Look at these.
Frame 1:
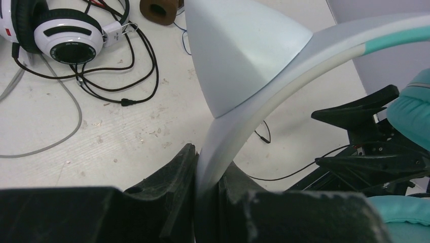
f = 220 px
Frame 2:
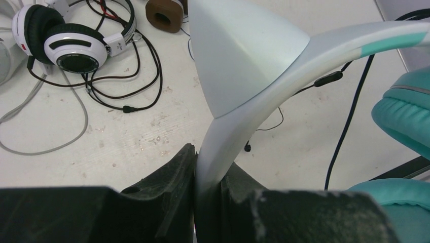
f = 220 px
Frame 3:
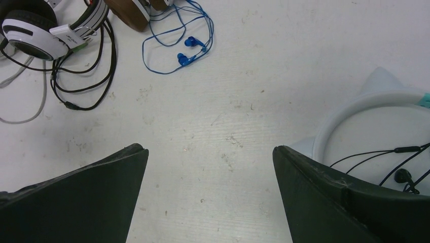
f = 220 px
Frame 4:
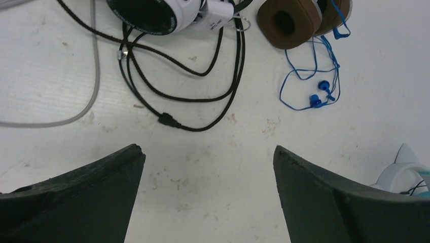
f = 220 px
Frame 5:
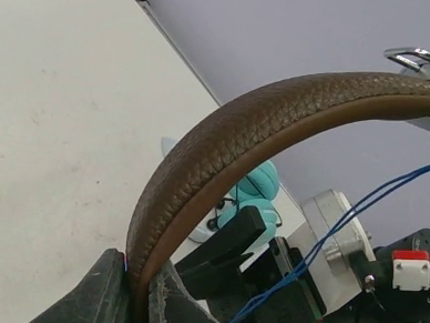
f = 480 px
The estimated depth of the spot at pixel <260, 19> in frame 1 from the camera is 3 inches.
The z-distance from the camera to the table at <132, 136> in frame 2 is 18 inches.
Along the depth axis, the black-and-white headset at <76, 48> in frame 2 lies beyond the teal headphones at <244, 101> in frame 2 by 11 inches.
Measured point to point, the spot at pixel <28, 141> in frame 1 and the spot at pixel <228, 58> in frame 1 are 17 inches apart.
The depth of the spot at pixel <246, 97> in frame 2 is 3 inches.
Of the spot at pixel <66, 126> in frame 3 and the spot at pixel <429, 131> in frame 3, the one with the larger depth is the spot at pixel <66, 126> in frame 3.
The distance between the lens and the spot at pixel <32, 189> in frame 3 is 3 inches.
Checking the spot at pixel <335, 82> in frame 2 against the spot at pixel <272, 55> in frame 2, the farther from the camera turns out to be the spot at pixel <335, 82> in frame 2.
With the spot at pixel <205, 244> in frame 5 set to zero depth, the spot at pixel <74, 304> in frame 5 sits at -10 inches.
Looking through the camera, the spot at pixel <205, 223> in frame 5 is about 28 inches away.
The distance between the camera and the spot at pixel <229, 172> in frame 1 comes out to 4 inches.
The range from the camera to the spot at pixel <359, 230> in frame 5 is 11 inches.
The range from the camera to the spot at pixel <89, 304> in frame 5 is 4 inches.
